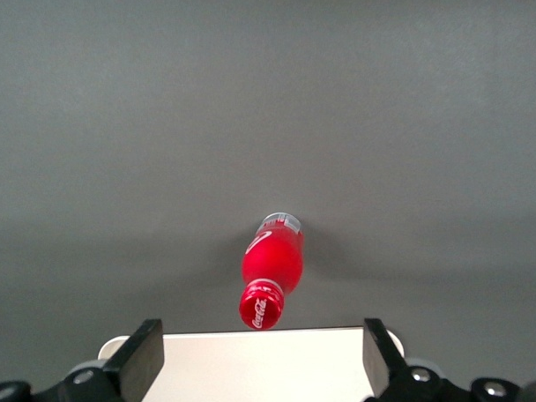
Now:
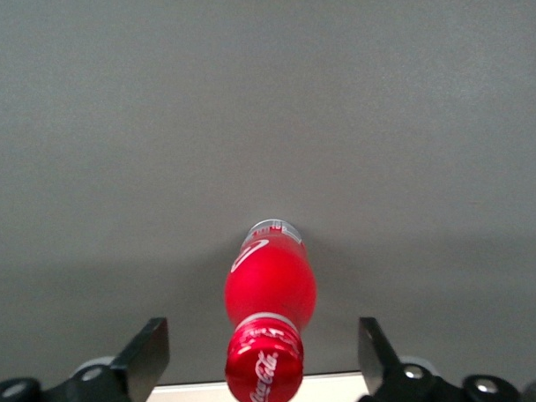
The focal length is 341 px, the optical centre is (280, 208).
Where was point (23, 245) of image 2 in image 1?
[99, 229]
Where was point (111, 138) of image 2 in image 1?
[159, 152]
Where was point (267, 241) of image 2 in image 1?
[271, 232]
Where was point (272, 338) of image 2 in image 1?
[264, 291]
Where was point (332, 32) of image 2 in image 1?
[324, 67]
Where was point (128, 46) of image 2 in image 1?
[170, 83]
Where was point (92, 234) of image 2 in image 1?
[147, 222]
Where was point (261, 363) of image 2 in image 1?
[257, 304]
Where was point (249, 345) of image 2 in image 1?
[251, 295]
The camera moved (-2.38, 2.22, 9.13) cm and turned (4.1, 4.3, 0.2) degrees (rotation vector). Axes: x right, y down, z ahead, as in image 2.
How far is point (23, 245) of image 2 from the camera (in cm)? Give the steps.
In image 1: (99, 229)
Lens distortion: small
With the camera's turn undone = (99, 229) rotated by (-4.1, -4.3, -0.2) degrees = (63, 256)
Shift in x = 63 − 23 = 40 px
Pixels from centre = 63 − 280 = -217 px
Depth = (focal length × move right − pixels from centre × move ahead) ÷ shift = (341 × (-2.38) − (-217) × 9.13) ÷ 40 = (-811.58 − (-1981.21)) ÷ 40 = 1169.63 ÷ 40 = 29.2 cm
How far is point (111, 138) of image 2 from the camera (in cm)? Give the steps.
In image 1: (159, 152)
Lens distortion: small
With the camera's turn undone = (159, 152) rotated by (-4.1, -4.3, -0.2) degrees = (130, 176)
Shift in y = 176 − 138 = 38 px
Pixels from centre = 176 − 208 = -32 px
Depth = (focal length × move down − pixels from centre × move ahead) ÷ shift = (341 × 2.22 − (-32) × 9.13) ÷ 38 = (757.02 − (-292.16)) ÷ 38 = 1049.18 ÷ 38 = 27.6 cm
